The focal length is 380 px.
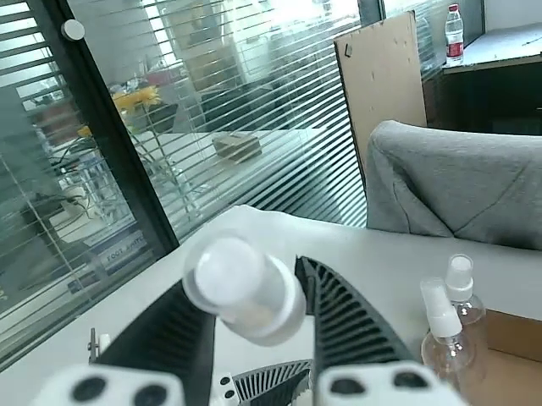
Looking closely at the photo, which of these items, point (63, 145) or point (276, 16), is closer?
point (63, 145)

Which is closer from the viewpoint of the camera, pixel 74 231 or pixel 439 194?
pixel 439 194

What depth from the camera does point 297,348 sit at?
47.1cm

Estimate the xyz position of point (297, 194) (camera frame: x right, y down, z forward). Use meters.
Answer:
(0.062, -0.030, 1.227)

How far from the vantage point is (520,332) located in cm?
37.9

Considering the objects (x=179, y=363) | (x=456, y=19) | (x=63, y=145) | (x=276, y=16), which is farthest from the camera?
(x=456, y=19)

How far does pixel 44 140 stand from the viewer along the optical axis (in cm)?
69.8

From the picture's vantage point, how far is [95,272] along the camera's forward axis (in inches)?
30.36

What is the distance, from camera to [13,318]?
0.686 m

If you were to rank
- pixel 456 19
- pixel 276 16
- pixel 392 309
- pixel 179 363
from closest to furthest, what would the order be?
1. pixel 179 363
2. pixel 392 309
3. pixel 276 16
4. pixel 456 19

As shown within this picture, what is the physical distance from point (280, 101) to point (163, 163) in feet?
1.382

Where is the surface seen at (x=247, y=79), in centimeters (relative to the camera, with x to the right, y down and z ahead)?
(-8.3, -33.6, 103.3)

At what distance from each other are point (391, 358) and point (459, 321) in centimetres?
28.5

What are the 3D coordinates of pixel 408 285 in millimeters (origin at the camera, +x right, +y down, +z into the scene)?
(176, 111, 517)

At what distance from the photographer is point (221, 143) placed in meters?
1.003

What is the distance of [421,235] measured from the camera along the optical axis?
1.960 feet

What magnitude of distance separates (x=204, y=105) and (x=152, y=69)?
15.4 centimetres

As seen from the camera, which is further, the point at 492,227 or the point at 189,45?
the point at 189,45

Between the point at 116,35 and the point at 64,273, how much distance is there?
0.481 metres

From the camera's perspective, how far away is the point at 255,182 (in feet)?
3.595

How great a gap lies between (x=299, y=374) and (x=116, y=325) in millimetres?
472

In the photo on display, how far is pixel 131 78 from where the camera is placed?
803mm

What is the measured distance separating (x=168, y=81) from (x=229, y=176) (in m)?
0.289
